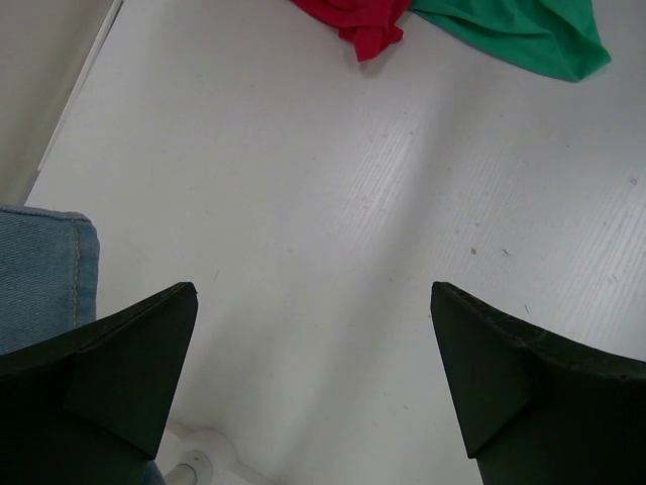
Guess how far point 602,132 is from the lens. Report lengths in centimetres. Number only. 34.3
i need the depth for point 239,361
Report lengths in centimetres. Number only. 39.4
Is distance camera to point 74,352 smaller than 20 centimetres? yep
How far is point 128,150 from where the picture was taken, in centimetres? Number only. 45.0
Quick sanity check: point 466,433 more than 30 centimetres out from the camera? nope
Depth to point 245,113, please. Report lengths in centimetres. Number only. 42.1
